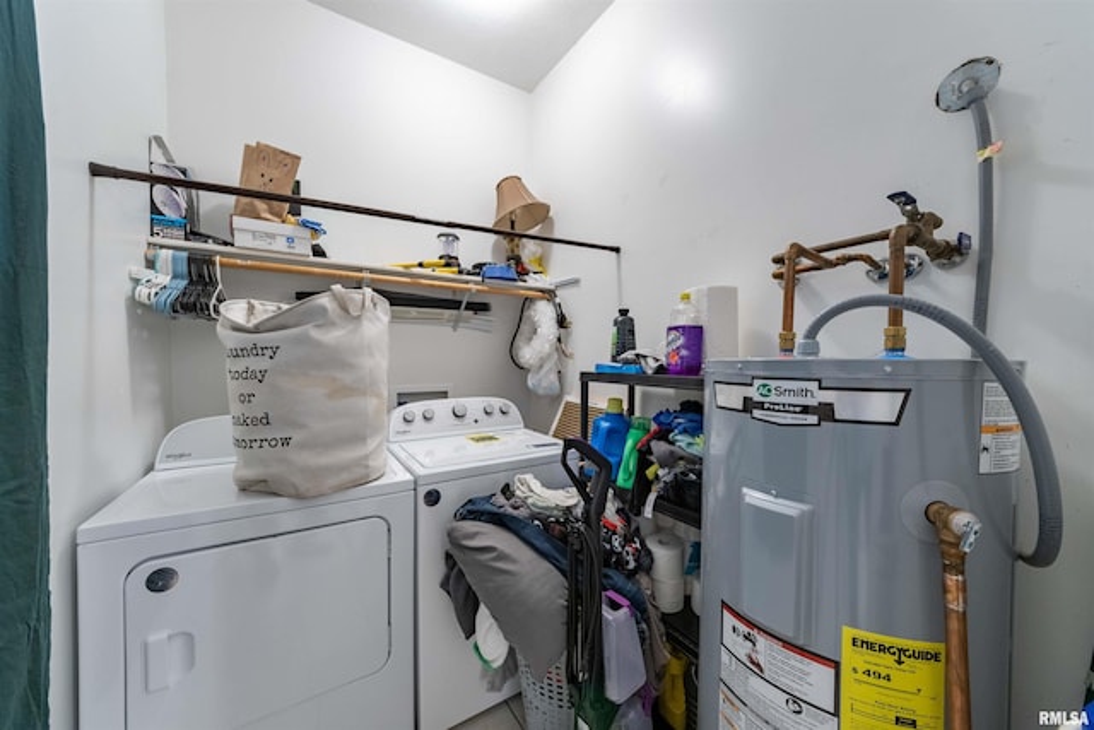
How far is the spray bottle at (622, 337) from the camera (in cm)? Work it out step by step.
Edge pixels: (619, 308), (619, 360)
Actual size ≈ 21.7 cm
Size in the image = 360 − 308 = 52 px
Focal length ≈ 380 px
Distance from the camera = focal length × actual size / size in the image = 380 × 21.7 / 52 = 158.6 cm
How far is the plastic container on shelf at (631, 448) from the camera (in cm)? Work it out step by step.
Edge pixels: (643, 417), (623, 489)
Actual size ≈ 24.7 cm
Size in the image = √((643 − 623)² + (489 − 417)²) = 75 px
Distance from the camera = focal length × actual size / size in the image = 380 × 24.7 / 75 = 125.1 cm
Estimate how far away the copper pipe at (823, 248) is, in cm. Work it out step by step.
Edge pixels: (770, 260), (889, 233)
Actual size ≈ 28.9 cm
Size in the image = √((889 − 770)² + (260 − 233)²) = 122 px
Distance from the camera = focal length × actual size / size in the image = 380 × 28.9 / 122 = 90.0 cm
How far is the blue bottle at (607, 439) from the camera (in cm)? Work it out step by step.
Edge pixels: (618, 397), (612, 480)
Actual size ≈ 31.0 cm
Size in the image = √((618 − 612)² + (480 − 397)²) = 83 px
Distance from the camera = focal length × actual size / size in the image = 380 × 31.0 / 83 = 141.9 cm
